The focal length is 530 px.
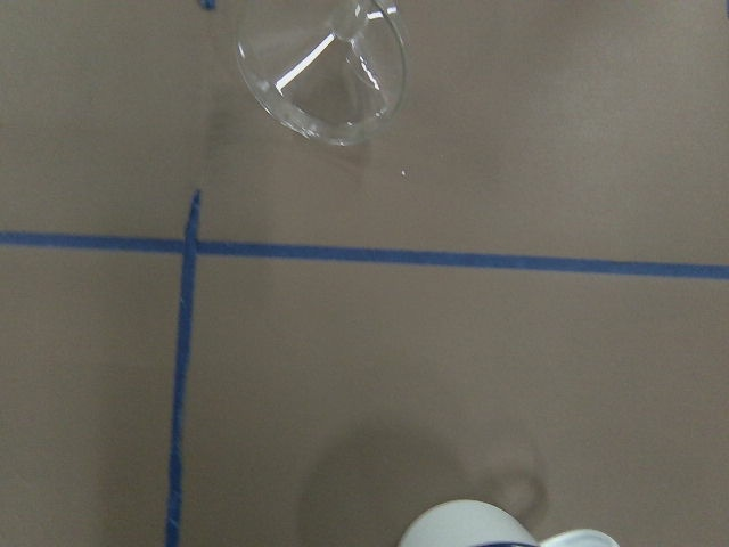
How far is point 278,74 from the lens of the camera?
0.386m

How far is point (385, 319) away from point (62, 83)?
28.9cm

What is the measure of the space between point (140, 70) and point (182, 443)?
0.267 metres

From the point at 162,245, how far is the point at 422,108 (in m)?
0.209

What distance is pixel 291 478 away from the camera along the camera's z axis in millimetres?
353

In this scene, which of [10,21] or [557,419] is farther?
[10,21]

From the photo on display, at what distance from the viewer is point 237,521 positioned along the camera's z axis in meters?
0.349

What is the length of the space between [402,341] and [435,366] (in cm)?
2.8

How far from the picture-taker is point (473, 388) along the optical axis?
362 mm

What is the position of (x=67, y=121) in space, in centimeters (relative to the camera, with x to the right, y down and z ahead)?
(-21.3, -11.1, 37.9)

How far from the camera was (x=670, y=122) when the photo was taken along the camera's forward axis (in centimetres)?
38.7

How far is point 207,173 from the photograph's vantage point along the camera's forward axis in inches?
14.81

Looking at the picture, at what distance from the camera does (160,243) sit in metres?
0.370

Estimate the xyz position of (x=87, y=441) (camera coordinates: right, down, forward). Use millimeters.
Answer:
(-186, 110, 354)

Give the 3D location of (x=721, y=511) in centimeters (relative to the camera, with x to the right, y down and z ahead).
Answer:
(24.1, 15.8, 35.5)

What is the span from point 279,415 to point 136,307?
12.4 centimetres

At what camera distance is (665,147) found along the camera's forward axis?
1.263 feet

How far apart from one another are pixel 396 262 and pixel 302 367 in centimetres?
9.7

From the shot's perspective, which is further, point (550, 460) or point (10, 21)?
point (10, 21)

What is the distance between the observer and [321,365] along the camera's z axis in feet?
1.188

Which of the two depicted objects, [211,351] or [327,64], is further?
[327,64]
